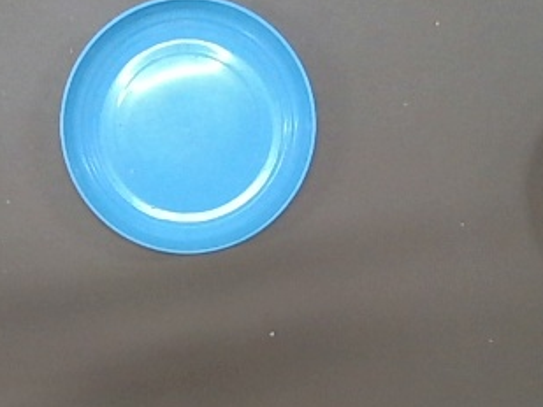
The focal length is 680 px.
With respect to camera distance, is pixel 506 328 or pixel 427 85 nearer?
pixel 427 85

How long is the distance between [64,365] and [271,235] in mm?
209

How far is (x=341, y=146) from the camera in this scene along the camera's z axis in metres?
0.57

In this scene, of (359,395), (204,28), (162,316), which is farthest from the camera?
(359,395)

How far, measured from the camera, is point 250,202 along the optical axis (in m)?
0.56

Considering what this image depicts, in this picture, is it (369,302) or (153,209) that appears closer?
(153,209)

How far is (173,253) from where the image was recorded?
562mm

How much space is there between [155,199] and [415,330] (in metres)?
0.25

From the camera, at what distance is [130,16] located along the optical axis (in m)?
0.52

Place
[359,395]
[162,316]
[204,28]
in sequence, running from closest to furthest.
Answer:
[204,28] < [162,316] < [359,395]

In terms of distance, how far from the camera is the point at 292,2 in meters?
0.55

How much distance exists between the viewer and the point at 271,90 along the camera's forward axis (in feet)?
1.80

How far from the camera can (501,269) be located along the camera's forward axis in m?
0.61

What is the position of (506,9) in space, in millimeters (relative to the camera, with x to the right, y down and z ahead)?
(183, -152, 583)

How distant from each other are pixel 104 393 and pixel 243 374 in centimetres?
12.2

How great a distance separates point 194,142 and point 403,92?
0.570ft

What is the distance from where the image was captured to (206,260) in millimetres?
567

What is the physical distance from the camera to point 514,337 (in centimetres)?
62.0

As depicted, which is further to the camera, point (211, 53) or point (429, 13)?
point (429, 13)

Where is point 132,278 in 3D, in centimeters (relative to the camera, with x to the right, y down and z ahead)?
(-11.6, 6.2, 55.9)

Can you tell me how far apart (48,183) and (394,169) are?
28.4cm

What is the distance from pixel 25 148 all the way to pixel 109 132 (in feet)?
0.23

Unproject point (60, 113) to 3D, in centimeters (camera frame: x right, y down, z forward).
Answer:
(-16.9, -7.3, 53.3)
